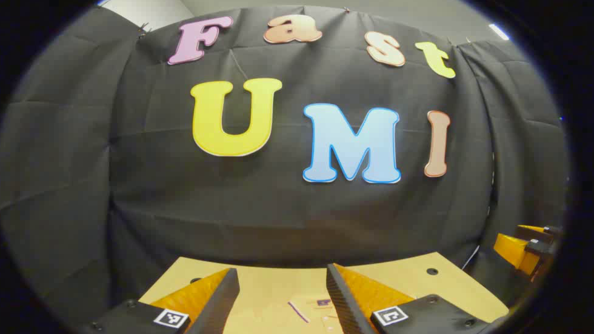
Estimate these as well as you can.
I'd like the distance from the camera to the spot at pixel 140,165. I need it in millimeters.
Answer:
roughly 685 mm
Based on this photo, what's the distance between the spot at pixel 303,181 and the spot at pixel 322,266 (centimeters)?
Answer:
roughly 40.6 cm
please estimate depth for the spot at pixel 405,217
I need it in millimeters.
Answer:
roughly 709 mm
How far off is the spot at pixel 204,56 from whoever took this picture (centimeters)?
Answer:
roughly 79.7 cm
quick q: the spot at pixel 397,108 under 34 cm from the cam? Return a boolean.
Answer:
false
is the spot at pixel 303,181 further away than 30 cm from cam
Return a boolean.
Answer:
true
